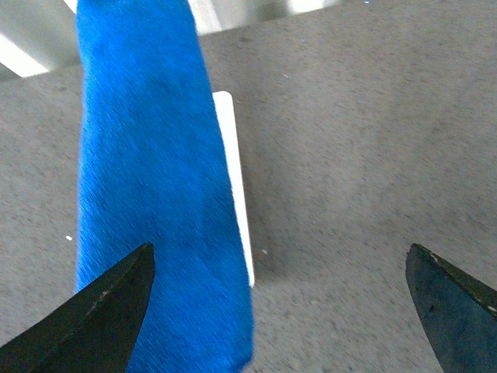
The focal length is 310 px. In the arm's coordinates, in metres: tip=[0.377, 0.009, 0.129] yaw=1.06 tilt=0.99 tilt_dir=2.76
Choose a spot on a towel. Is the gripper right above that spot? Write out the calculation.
Towel: pixel (154, 186)
Spot straight below the gripper: (296, 314)
Gap right in the image ≈ -0.073 m
Gap up in the image ≈ 0.054 m
Image right, in the arm's axes = (cos(yaw), sin(yaw)) = (cos(1.06), sin(1.06)) = (0.489, 0.872)
Image up, in the arm's axes = (-sin(yaw), cos(yaw)) = (-0.872, 0.489)
Move = gap right × image right + gap up × image up = -0.073 × (0.489, 0.872) + 0.054 × (-0.872, 0.489) = (-0.083, -0.037) m
New position = tip + move = (0.377, 0.009) + (-0.083, -0.037) = (0.294, -0.028) m
Length of the move = √((-0.083)² + (-0.037)²) = 0.091 m
Lined up (within 0.02 m)? 0.091 ≥ 0.02, so no
